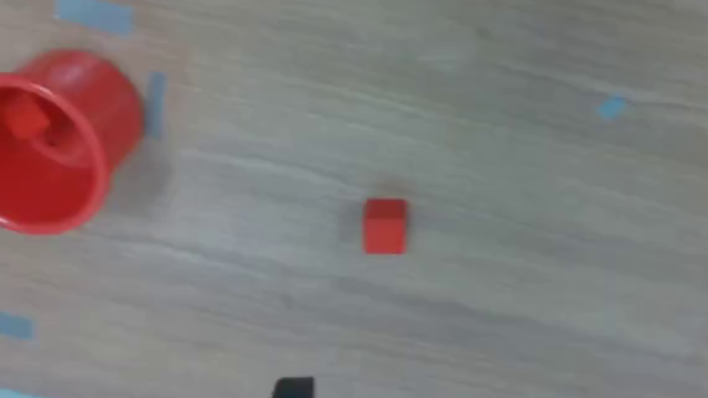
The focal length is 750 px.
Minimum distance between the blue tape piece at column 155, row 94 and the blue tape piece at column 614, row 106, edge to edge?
257 mm
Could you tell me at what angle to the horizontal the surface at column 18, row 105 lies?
6°
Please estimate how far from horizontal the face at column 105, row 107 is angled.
82°
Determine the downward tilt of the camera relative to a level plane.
59°
